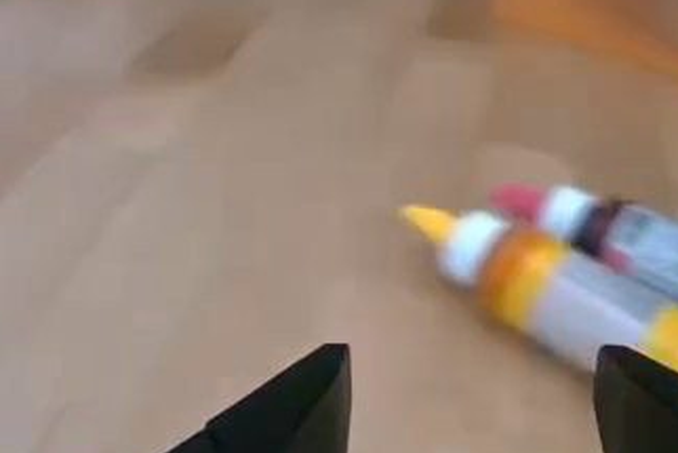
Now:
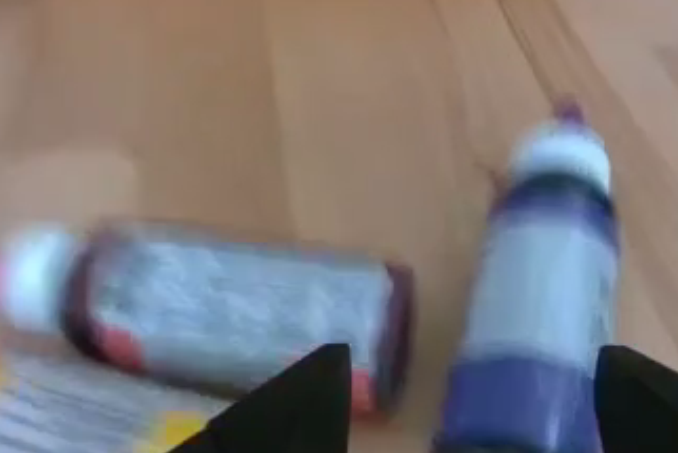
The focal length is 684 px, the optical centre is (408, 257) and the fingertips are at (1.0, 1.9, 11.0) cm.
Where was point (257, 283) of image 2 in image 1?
out of view
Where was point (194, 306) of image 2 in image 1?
out of view
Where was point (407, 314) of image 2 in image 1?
out of view
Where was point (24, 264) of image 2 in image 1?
[556, 201]
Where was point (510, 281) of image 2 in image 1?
out of view
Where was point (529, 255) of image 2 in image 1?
out of view
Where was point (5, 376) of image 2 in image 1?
[564, 257]
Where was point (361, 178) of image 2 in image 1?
out of view
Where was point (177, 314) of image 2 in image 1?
[665, 258]
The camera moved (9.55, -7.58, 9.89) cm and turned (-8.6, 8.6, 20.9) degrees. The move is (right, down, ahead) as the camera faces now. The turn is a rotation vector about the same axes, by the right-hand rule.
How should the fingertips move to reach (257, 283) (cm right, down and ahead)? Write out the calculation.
In image 1: out of view, so can't triangulate
Depth by eye ≈ 15.6 cm
Right of the camera = (x - centre x) * depth / focal length = (257 - 408) * 15.6 / 684 = -3.4 cm
Down from the camera = (y - centre y) * depth / focal length = (283 - 257) * 15.6 / 684 = 0.6 cm
From the fingertips = (right, down, depth) - fingertips = (-3.4, 0.6, 15.6) - (1.0, 1.9, 11.0) = (-4.4, -1.3, 4.6) cm
Would the fingertips close on that exact spot? no
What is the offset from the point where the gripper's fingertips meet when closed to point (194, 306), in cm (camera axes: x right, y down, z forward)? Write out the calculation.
In image 1: out of view, so can't triangulate
Depth by eye ≈ 15.4 cm
Right of the camera = (x - centre x) * depth / focal length = (194 - 408) * 15.4 / 684 = -4.8 cm
Down from the camera = (y - centre y) * depth / focal length = (306 - 257) * 15.4 / 684 = 1.1 cm
From the fingertips = (right, down, depth) - fingertips = (-4.8, 1.1, 15.4) - (1.0, 1.9, 11.0) = (-5.8, -0.8, 4.4) cm
Would the fingertips close on that exact spot? no
